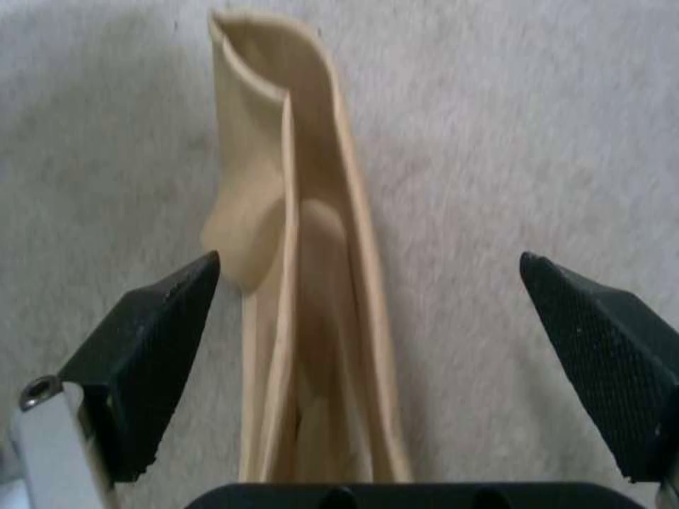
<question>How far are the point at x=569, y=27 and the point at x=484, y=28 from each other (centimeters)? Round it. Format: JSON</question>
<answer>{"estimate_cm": 5}</answer>
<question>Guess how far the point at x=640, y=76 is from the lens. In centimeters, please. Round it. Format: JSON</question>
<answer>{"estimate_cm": 21}</answer>
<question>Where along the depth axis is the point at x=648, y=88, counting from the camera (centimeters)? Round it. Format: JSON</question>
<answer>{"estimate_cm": 21}</answer>
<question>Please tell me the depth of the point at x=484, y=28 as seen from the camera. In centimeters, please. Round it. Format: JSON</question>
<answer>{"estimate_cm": 24}</answer>
